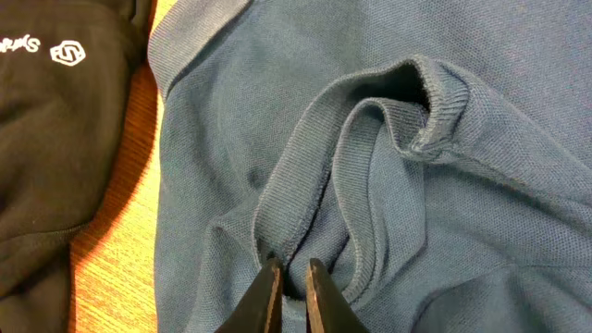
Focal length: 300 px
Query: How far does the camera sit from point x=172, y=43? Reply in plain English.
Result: Close to 16.6 cm.
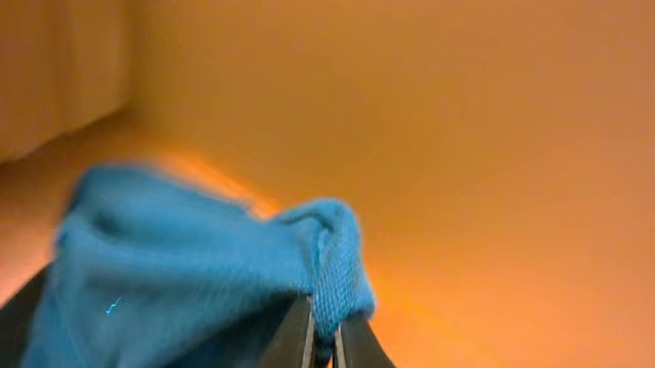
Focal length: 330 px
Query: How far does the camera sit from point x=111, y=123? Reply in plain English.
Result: Close to 66.6 cm.
